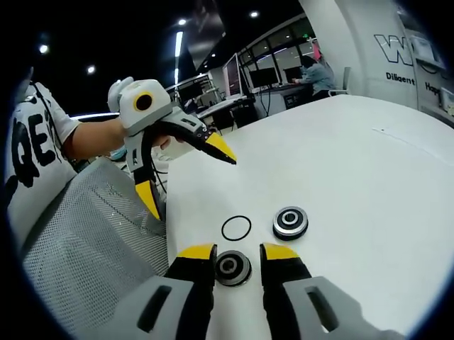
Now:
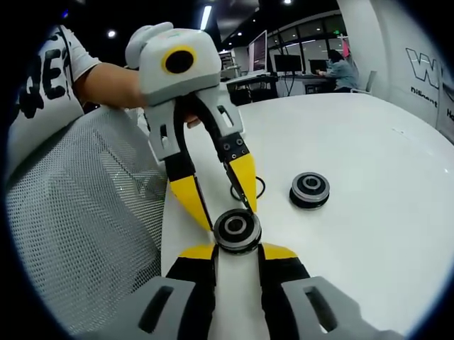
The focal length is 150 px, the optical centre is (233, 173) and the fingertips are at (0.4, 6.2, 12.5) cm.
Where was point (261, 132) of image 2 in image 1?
[243, 166]
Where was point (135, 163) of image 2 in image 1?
[132, 208]
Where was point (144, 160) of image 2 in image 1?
[137, 203]
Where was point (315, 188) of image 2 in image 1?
[293, 222]
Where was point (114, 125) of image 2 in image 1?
[106, 177]
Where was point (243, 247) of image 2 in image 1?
[236, 282]
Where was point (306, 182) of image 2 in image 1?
[284, 218]
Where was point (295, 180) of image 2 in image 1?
[275, 217]
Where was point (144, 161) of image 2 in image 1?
[138, 203]
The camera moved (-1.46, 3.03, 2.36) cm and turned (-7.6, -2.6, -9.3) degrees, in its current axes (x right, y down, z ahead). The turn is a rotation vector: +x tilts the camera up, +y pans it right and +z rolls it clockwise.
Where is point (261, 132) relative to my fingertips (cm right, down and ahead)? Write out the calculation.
Same point in image 1: (243, 166)
Lens distortion: too large to triangulate
Estimated depth: about 30.7 cm
Right of the camera: about 5.8 cm
Down from the camera: about -8.8 cm
Offset = (right, down, depth) - fingertips = (5.8, -8.8, 30.7) - (0.4, 6.2, 12.5) = (5.4, -15.0, 18.2) cm
Is that point where the fingertips would close? no
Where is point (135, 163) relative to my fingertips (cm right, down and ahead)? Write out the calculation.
Same point in image 1: (132, 208)
Lens distortion: too large to triangulate
Estimated depth: about 21.0 cm
Right of the camera: about -16.2 cm
Down from the camera: about -1.6 cm
Offset = (right, down, depth) - fingertips = (-16.2, -1.6, 21.0) - (0.4, 6.2, 12.5) = (-16.6, -7.8, 8.5) cm
Is that point where the fingertips would close? no
